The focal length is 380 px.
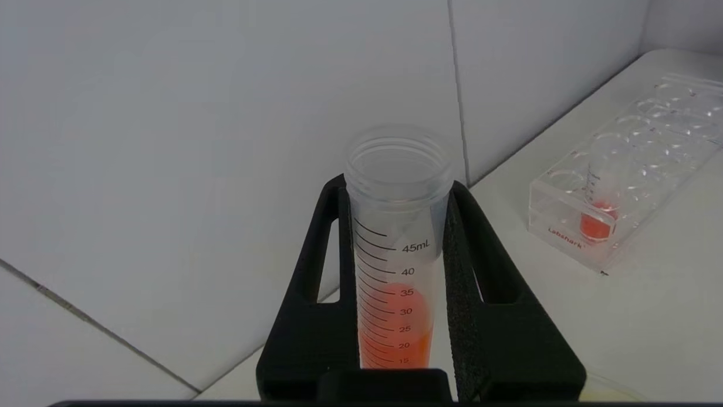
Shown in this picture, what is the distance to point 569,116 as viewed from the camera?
513 mm

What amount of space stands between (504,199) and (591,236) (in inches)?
4.48

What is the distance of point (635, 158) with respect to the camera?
35.1 centimetres

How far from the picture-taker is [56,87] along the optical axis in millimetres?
209

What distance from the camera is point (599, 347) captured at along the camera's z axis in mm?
323

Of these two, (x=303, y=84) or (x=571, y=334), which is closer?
(x=303, y=84)

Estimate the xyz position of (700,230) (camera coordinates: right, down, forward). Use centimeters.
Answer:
(32.5, 2.6, 36.0)

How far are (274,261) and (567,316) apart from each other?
28.0cm

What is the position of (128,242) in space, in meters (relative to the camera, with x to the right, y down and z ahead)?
(-0.172, 0.029, 0.279)

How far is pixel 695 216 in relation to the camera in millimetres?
370

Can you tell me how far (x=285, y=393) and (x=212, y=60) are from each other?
0.23 meters

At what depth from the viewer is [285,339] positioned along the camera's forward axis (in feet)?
0.23

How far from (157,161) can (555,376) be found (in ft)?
0.89

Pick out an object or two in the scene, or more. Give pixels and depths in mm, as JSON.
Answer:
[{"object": "graduated test tube", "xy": [395, 248], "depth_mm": 117}]

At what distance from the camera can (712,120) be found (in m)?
0.39

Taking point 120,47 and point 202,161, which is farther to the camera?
point 202,161

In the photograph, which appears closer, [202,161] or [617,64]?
[202,161]

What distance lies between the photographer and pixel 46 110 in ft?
0.69
